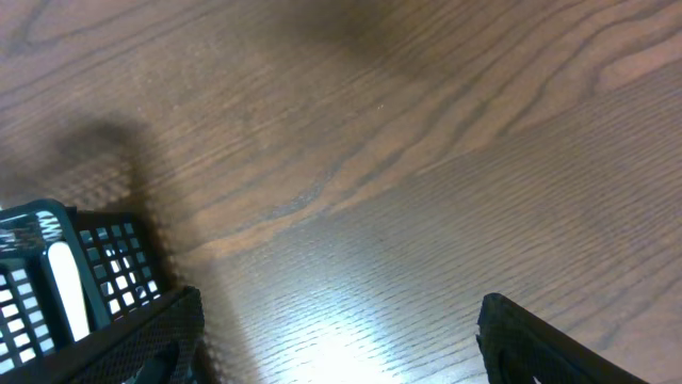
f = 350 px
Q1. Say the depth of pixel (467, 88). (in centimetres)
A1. 26.4 cm

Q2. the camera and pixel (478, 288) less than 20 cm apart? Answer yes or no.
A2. no

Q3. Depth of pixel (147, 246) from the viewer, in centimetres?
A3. 28.6 cm

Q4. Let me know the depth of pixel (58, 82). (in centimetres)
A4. 29.8 cm

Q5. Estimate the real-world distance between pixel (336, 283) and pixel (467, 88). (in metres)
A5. 0.184 m

